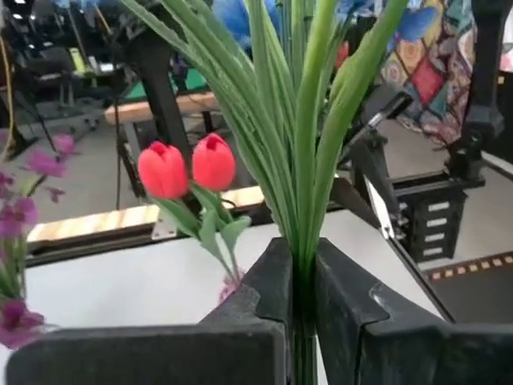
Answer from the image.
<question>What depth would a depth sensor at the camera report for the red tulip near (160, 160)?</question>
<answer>263 millimetres.</answer>
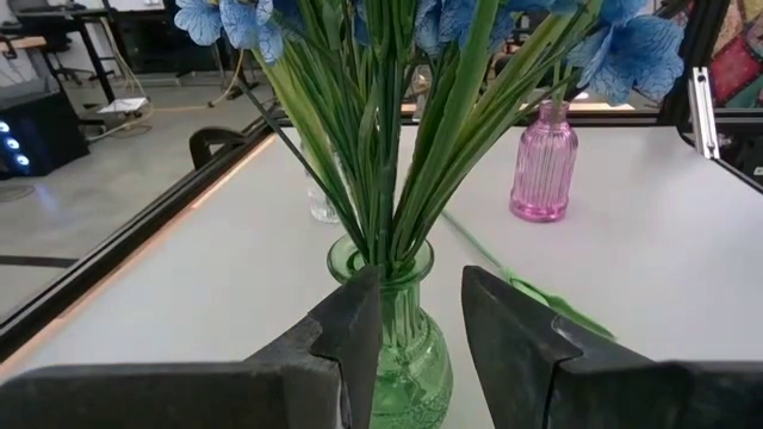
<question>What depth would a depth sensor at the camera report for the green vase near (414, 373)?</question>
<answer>195 millimetres.</answer>
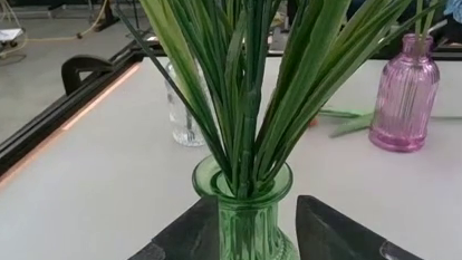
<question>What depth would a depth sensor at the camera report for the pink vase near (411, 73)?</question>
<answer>392 millimetres.</answer>
